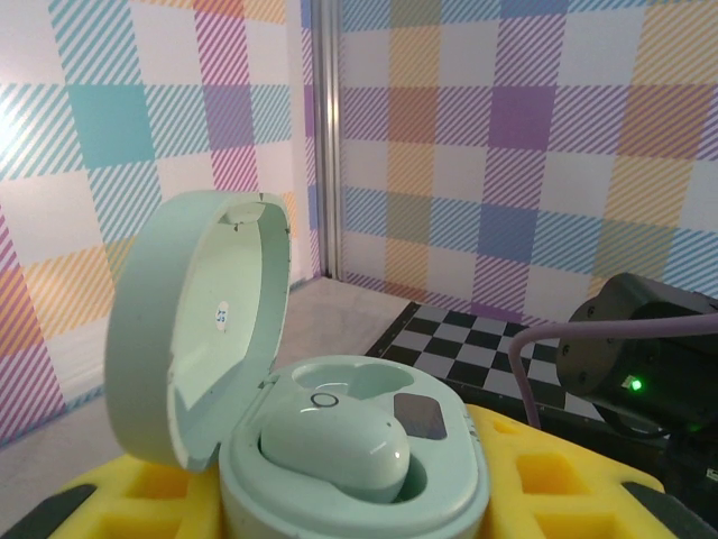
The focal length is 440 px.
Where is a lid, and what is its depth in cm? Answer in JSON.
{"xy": [196, 326], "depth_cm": 7.5}
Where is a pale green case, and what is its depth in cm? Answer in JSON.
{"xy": [337, 519], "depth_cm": 5.0}
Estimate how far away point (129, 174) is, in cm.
53.2
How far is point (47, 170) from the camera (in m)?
0.458
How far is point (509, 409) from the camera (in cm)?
43.3
